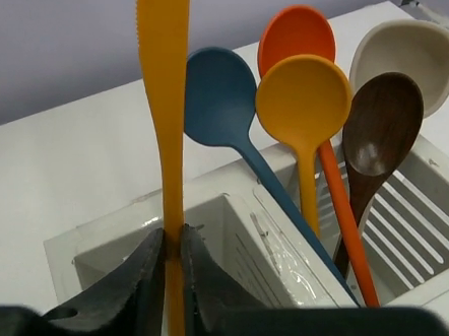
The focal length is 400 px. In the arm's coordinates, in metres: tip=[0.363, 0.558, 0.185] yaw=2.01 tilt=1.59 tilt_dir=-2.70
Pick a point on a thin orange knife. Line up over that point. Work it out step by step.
Thin orange knife: pixel (171, 38)
Going straight down, the gripper lands at: (174, 237)
Gap right in the image ≈ 0.007 m
Gap up in the image ≈ -0.001 m
Image right, in the arm's axes = (cos(yaw), sin(yaw)) = (cos(2.01), sin(2.01)) = (-0.425, 0.905)
Image up, in the arm's axes = (-sin(yaw), cos(yaw)) = (-0.905, -0.425)
Move = gap right · image right + gap up · image up = 0.007 · (-0.425, 0.905) + (-0.001) · (-0.905, -0.425) = (-0.002, 0.007) m
Target = tip + move = (0.363, 0.558) + (-0.002, 0.007) = (0.361, 0.565) m
Length of the move = √((-0.002)² + 0.007²) = 0.007 m
Lined up before moving (within 0.02 m)? 0.007 < 0.02, so yes
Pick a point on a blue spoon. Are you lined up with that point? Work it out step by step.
Blue spoon: pixel (220, 83)
Going straight down, the gripper lands at: (174, 237)
Gap right in the image ≈ 0.022 m
Gap up in the image ≈ 0.067 m
Image right, in the arm's axes = (cos(yaw), sin(yaw)) = (cos(2.01), sin(2.01)) = (-0.425, 0.905)
Image up, in the arm's axes = (-sin(yaw), cos(yaw)) = (-0.905, -0.425)
Move = gap right · image right + gap up · image up = 0.022 · (-0.425, 0.905) + 0.067 · (-0.905, -0.425) = (-0.070, -0.009) m
Target = tip + move = (0.363, 0.558) + (-0.070, -0.009) = (0.293, 0.549) m
Length of the move = √((-0.070)² + (-0.009)²) = 0.071 m
Lined up (within 0.02 m)? 0.071 ≥ 0.02, so no
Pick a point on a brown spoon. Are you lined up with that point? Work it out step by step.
Brown spoon: pixel (383, 124)
Going straight down, the gripper lands at: (174, 237)
Gap right in the image ≈ 0.096 m
Gap up in the image ≈ 0.059 m
Image right, in the arm's axes = (cos(yaw), sin(yaw)) = (cos(2.01), sin(2.01)) = (-0.425, 0.905)
Image up, in the arm's axes = (-sin(yaw), cos(yaw)) = (-0.905, -0.425)
Move = gap right · image right + gap up · image up = 0.096 · (-0.425, 0.905) + 0.059 · (-0.905, -0.425) = (-0.094, 0.062) m
Target = tip + move = (0.363, 0.558) + (-0.094, 0.062) = (0.269, 0.620) m
Length of the move = √((-0.094)² + 0.062²) = 0.113 m
Lined up (within 0.02 m)? 0.113 ≥ 0.02, so no
